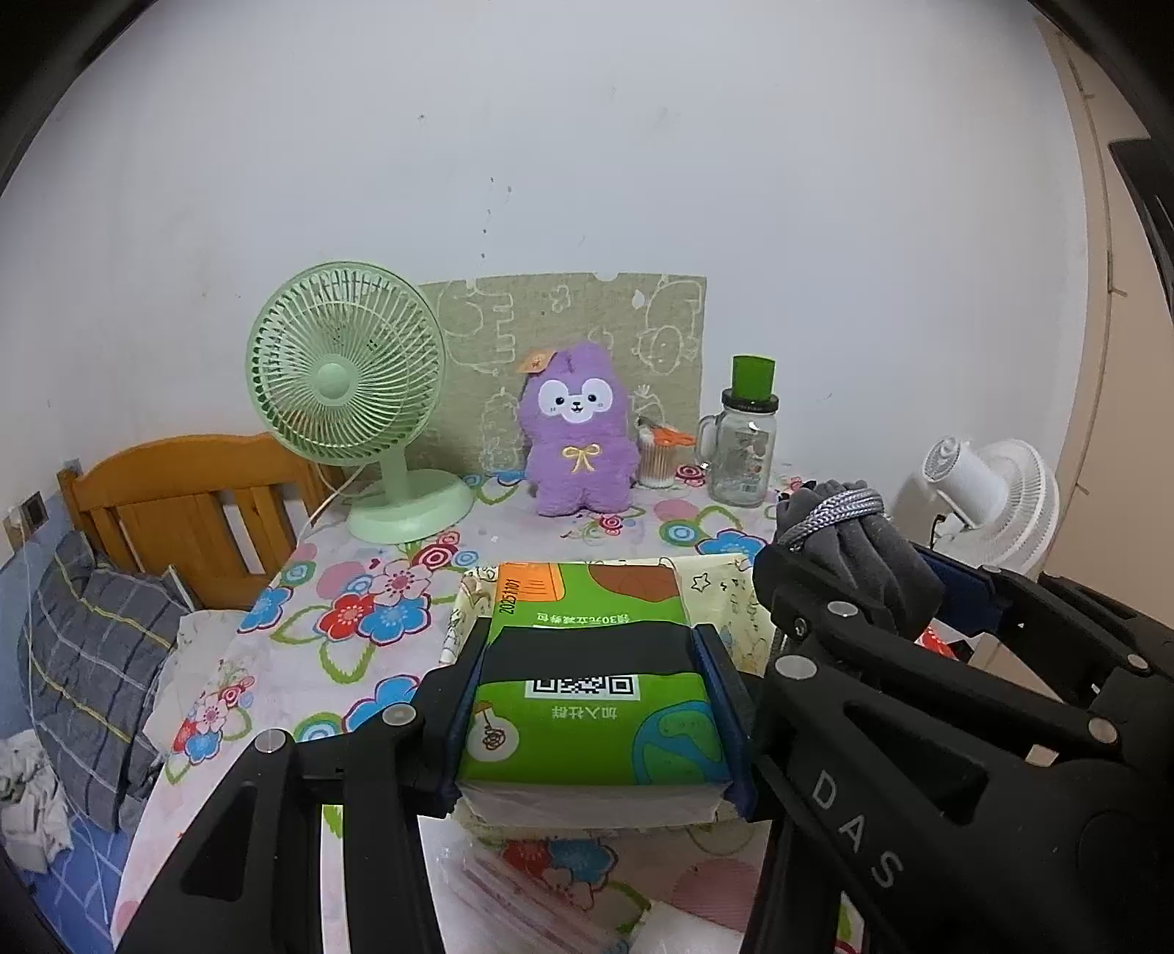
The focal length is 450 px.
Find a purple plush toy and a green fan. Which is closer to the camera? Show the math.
Purple plush toy: pixel (572, 415), depth ≈ 52.3 cm
Green fan: pixel (344, 372), depth ≈ 35.2 cm
Comparison: 35.2 < 52.3
Answer: green fan
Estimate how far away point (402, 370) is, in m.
0.38
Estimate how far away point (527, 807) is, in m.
0.08
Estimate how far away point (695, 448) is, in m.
0.62
